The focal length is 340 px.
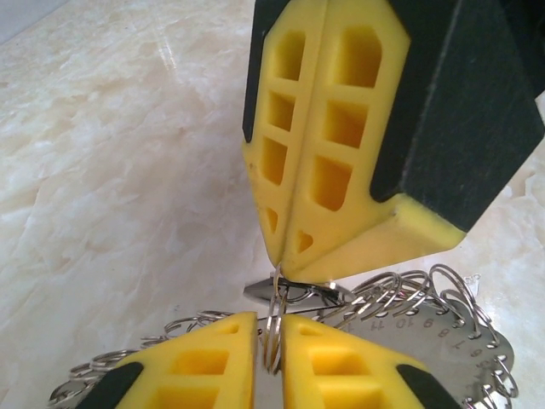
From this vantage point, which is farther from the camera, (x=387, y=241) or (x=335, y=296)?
(x=335, y=296)

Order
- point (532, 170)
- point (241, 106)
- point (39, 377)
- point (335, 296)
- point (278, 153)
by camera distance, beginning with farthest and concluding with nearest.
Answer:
point (241, 106) > point (532, 170) > point (39, 377) > point (335, 296) > point (278, 153)

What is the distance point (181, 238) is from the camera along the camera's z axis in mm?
251

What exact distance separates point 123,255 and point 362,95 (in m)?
0.231

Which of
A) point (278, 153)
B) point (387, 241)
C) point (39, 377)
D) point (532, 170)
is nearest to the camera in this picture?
point (387, 241)

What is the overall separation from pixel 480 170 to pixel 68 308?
24.9cm

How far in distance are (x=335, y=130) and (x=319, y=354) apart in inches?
1.86

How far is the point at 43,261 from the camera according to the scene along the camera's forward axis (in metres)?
0.248

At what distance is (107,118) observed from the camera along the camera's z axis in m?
0.344

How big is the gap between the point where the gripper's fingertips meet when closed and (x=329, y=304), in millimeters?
30

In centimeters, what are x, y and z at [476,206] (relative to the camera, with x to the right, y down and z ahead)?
(4.5, 0.0, 7.1)

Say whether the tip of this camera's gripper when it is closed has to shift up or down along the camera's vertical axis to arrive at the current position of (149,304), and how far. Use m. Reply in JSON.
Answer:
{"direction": "down", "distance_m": 0.030}

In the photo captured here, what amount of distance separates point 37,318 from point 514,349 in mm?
297

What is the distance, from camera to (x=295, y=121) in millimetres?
74

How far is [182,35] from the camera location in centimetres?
43.9

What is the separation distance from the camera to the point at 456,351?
0.442ft

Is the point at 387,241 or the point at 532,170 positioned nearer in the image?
the point at 387,241

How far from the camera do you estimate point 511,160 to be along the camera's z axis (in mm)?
71

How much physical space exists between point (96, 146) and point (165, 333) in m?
0.204

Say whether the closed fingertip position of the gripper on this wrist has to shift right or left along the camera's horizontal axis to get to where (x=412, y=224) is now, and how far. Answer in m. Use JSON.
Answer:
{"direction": "right", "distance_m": 0.025}

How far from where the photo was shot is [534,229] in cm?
23.2

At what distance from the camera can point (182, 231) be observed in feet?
0.836

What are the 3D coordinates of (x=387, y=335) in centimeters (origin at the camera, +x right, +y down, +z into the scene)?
(4.5, 4.8, 12.6)

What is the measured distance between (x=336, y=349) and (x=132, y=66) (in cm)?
42.6

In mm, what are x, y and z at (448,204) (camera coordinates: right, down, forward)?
(35, 0, 63)

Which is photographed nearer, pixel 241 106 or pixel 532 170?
pixel 532 170

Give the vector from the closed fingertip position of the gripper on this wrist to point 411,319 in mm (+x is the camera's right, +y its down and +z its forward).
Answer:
(54, 8, 32)
